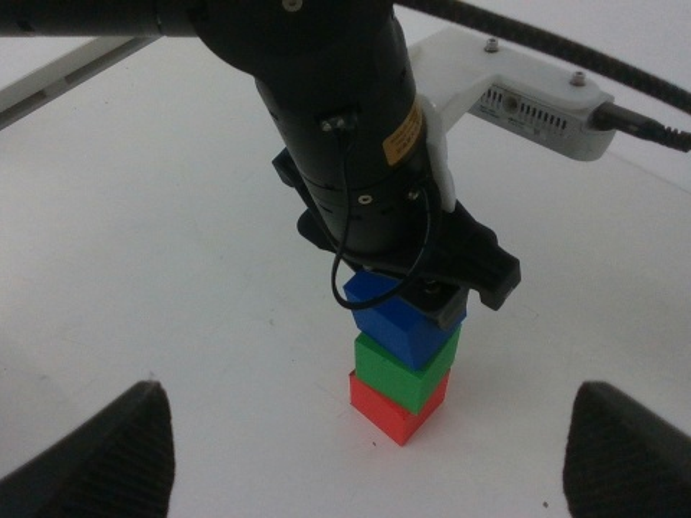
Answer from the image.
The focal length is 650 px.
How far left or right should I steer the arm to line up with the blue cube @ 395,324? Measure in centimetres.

It comes to 2.6 centimetres right.

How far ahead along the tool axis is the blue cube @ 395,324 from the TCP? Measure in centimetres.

22.1 centimetres or so.

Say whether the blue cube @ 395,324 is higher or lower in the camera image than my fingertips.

In the camera image, the blue cube @ 395,324 appears higher than the fingertips.

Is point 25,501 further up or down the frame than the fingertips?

Point 25,501 is further down in the frame.

